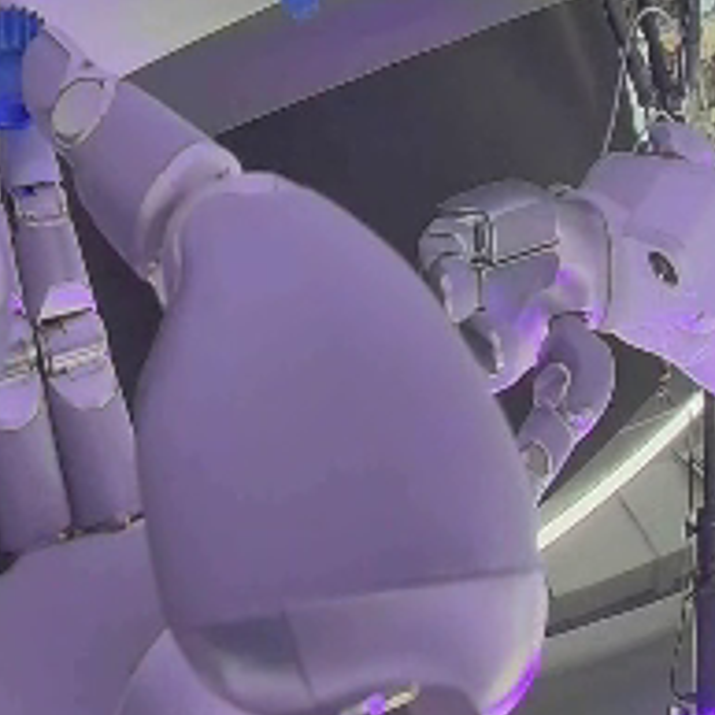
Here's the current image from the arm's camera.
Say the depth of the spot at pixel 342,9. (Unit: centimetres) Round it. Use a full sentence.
From the lens, the spot at pixel 342,9 is about 30 cm away.
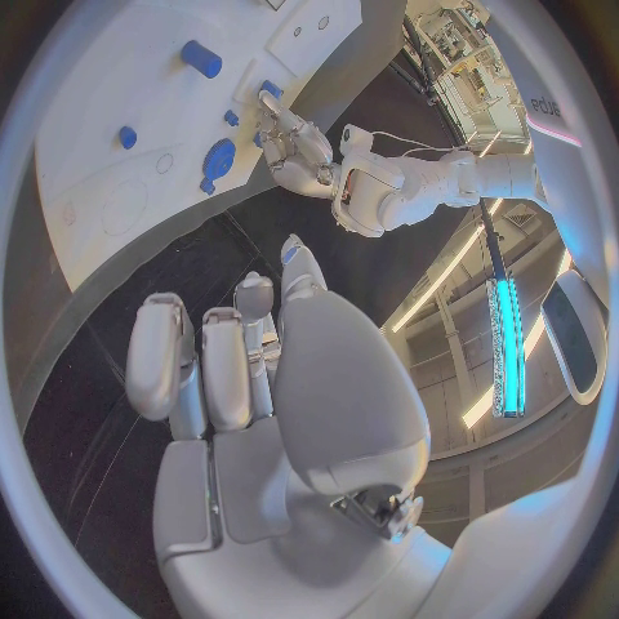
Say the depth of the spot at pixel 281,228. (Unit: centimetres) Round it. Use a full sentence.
From the lens, the spot at pixel 281,228 is about 90 cm away.
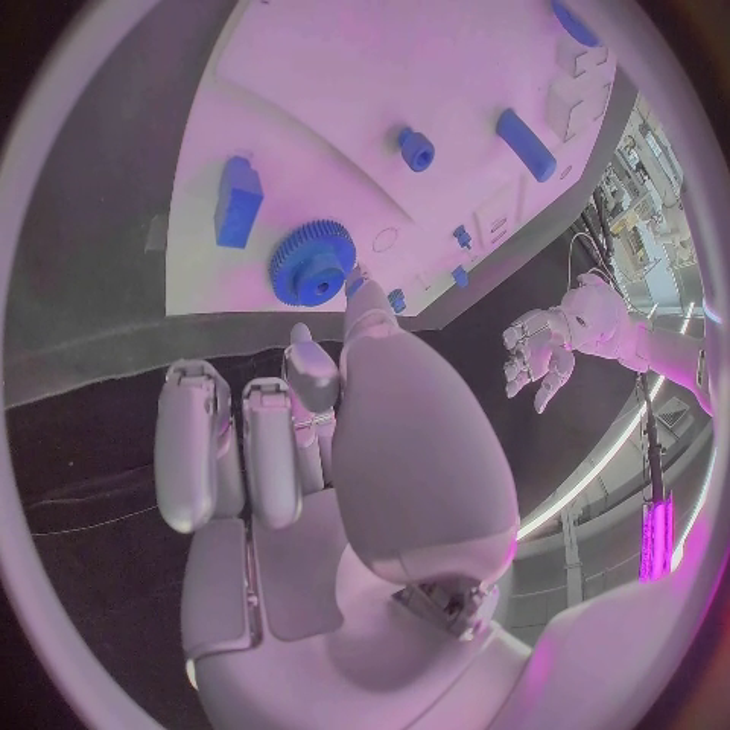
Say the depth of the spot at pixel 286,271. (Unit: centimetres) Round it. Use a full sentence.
From the lens, the spot at pixel 286,271 is about 11 cm away.
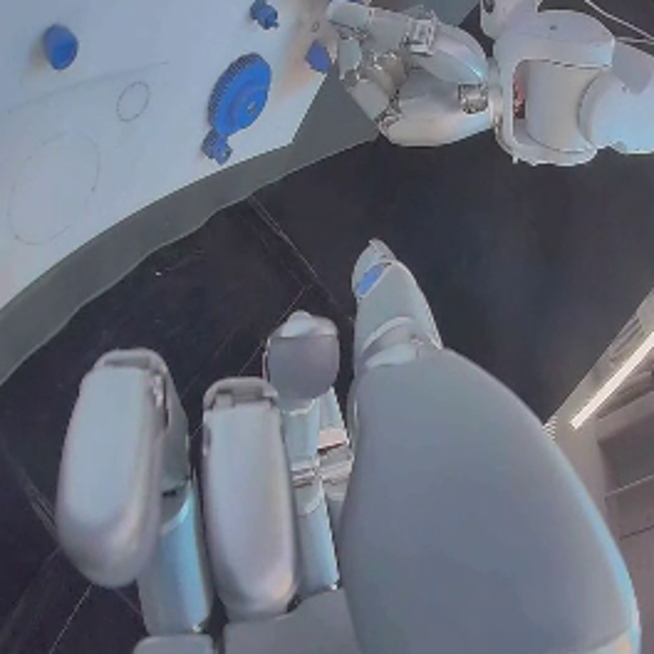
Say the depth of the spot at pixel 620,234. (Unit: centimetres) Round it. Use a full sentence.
From the lens, the spot at pixel 620,234 is about 90 cm away.
